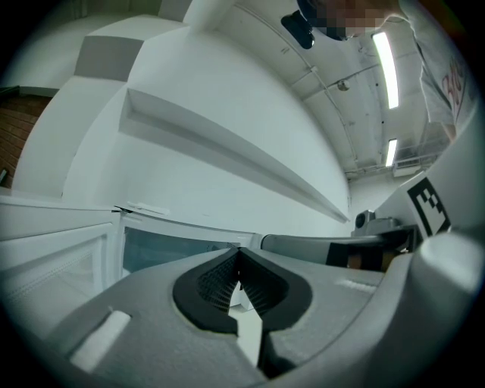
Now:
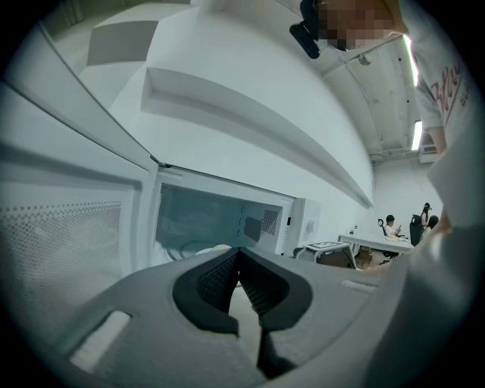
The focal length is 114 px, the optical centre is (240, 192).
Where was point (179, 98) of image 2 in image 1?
[158, 122]
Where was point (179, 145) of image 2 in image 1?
[153, 171]
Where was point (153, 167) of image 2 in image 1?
[116, 217]
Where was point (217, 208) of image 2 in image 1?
hidden
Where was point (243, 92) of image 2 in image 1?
[218, 121]
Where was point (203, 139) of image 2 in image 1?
[177, 165]
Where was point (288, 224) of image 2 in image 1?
hidden
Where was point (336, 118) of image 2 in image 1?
[311, 142]
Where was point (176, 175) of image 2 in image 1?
[136, 219]
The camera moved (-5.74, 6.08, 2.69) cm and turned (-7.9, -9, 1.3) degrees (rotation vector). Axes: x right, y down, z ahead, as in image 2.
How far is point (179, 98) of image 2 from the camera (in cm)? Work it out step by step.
In image 1: (158, 122)
Lens distortion: too large to triangulate
Depth by eye ≈ 47.2 cm
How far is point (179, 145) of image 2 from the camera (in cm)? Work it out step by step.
In image 1: (153, 171)
Lens distortion: too large to triangulate
Depth by eye ≈ 48.3 cm
